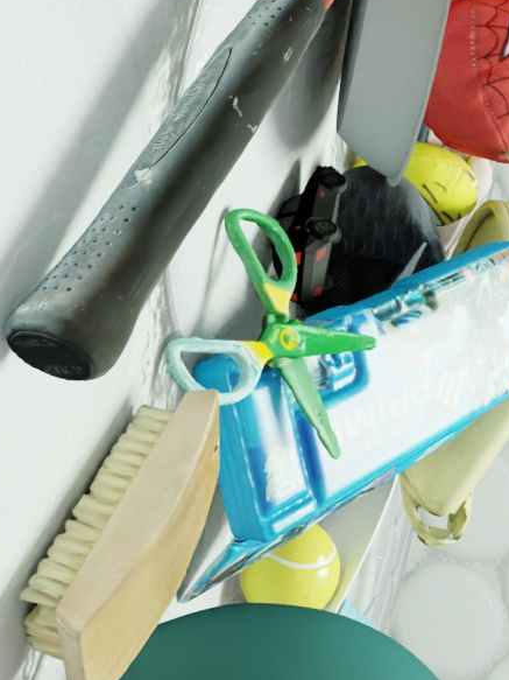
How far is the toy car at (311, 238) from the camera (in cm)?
58.9
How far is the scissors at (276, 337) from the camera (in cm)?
48.8
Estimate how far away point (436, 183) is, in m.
0.75
